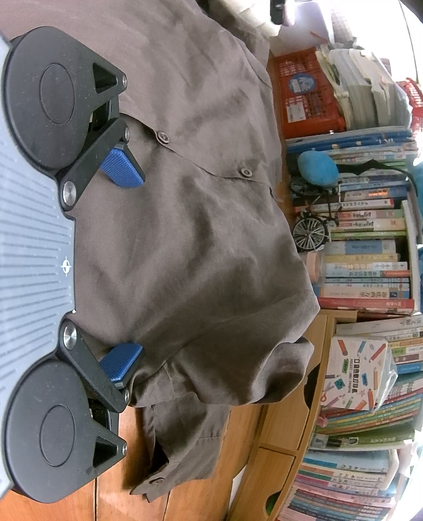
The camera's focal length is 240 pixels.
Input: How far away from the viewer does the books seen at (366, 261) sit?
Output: around 35.4 cm
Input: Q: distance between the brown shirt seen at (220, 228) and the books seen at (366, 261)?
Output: around 33.7 cm
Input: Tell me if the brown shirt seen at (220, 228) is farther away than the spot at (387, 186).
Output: no
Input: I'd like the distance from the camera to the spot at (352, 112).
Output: around 33.7 cm
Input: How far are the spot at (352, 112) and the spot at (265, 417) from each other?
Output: around 58.9 cm
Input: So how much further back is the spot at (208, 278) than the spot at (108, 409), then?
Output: around 8.7 cm
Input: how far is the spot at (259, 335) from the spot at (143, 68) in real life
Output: around 21.8 cm
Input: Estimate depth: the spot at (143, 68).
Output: around 14.6 cm
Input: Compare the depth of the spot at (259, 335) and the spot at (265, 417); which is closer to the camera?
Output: the spot at (259, 335)
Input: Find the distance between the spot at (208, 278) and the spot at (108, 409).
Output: around 10.7 cm
